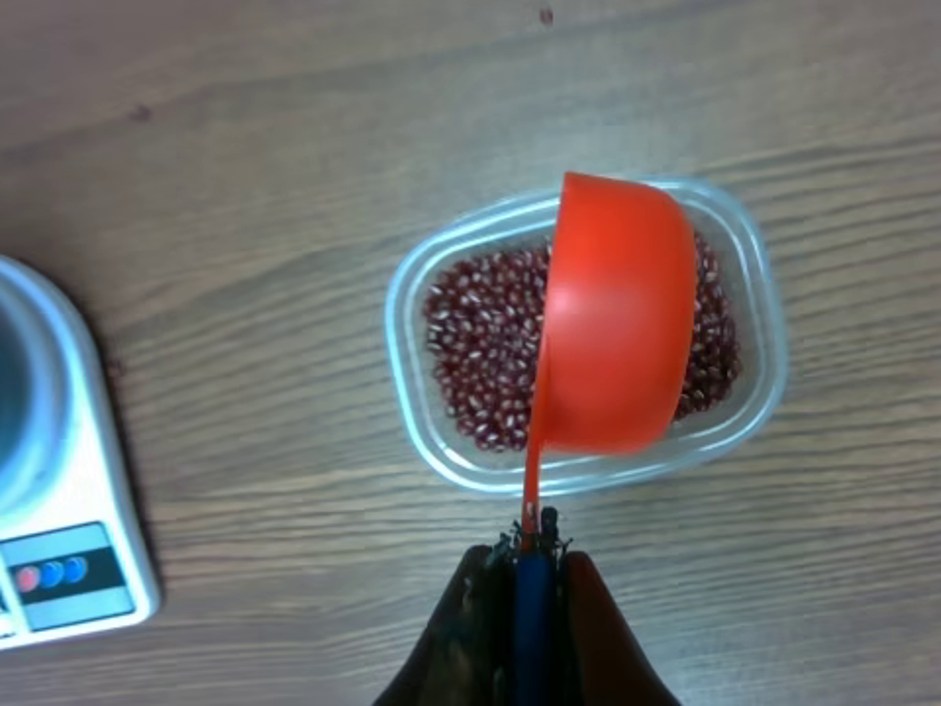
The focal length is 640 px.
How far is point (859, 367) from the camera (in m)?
0.314
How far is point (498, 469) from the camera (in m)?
0.269
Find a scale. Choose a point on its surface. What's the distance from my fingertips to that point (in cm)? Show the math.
Where the fingertips would meet: at (545, 583), depth: about 9.5 cm
Scale: at (40, 577), depth: about 34.4 cm
Forward = object depth - fingertip depth = 34.4 - 9.5 = 24.9 cm
Right of the fingertips: about -27.7 cm
Down from the fingertips: about 9.0 cm
Total distance = sqrt(forward^2 + right^2 + down^2) = sqrt(24.9^2 + (-27.7)^2 + 9.0^2) = 38.3 cm
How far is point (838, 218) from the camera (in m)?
0.313
